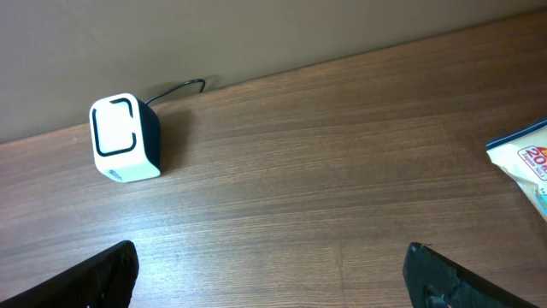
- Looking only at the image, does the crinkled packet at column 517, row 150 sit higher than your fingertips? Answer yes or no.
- yes
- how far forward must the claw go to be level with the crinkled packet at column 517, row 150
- 217 millimeters
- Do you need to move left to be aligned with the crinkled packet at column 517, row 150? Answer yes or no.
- no
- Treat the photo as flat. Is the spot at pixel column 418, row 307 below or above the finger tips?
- below
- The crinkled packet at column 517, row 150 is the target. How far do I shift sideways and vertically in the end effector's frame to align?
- right 280 millimeters / down 56 millimeters
